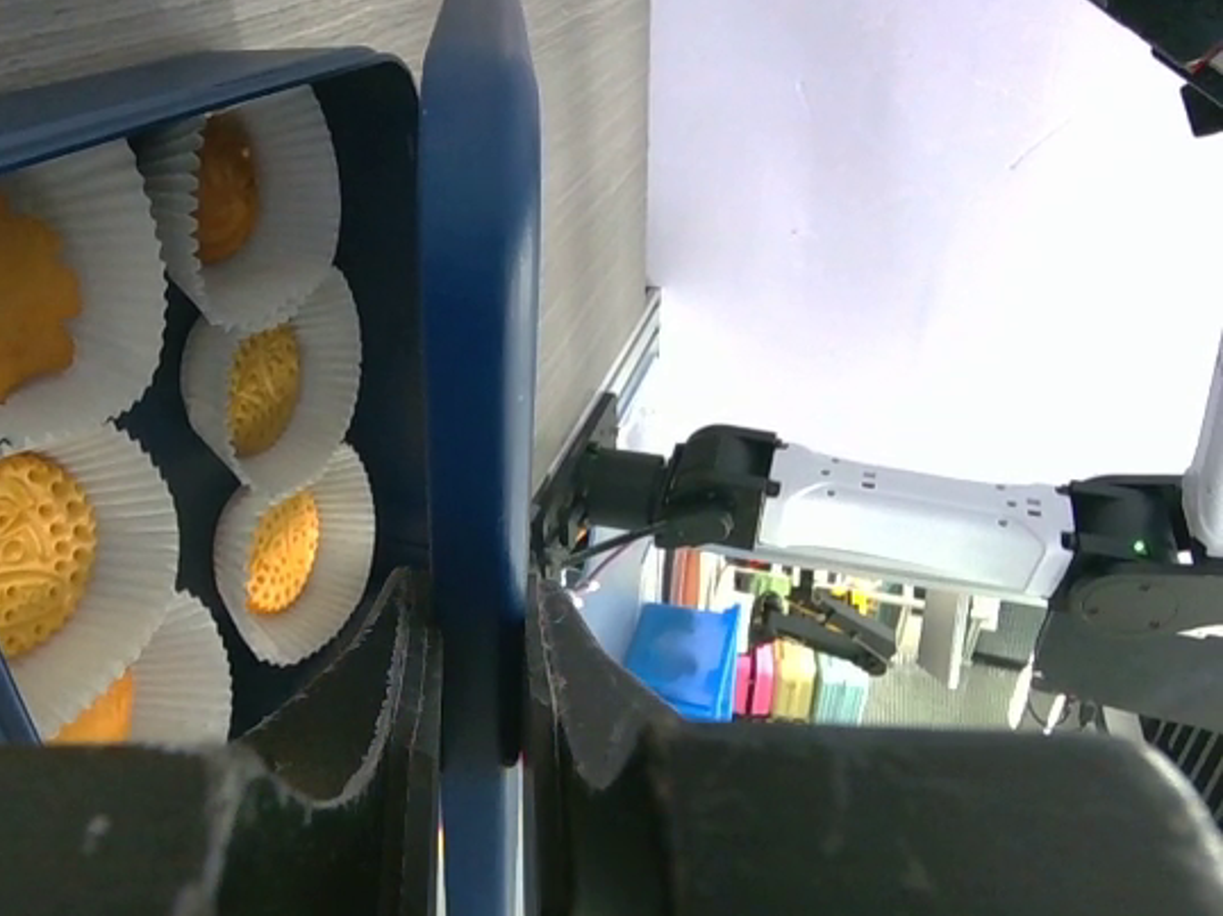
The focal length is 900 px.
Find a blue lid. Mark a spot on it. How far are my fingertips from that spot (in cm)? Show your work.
Where the fingertips would meet: pixel (477, 582), depth ≈ 14.9 cm
Blue lid: pixel (478, 94), depth ≈ 9.0 cm
Ahead = object depth − fingertip depth = 9.0 − 14.9 = -5.9 cm
Right of the fingertips ≈ 0.1 cm
Down from the fingertips ≈ -5.7 cm
Distance = √(ahead² + right² + down²) = √((-5.9)² + 0.1² + (-5.7)²) = 8.2 cm
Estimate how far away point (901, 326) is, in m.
0.863
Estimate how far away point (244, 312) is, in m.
0.253
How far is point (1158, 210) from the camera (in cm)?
73.6
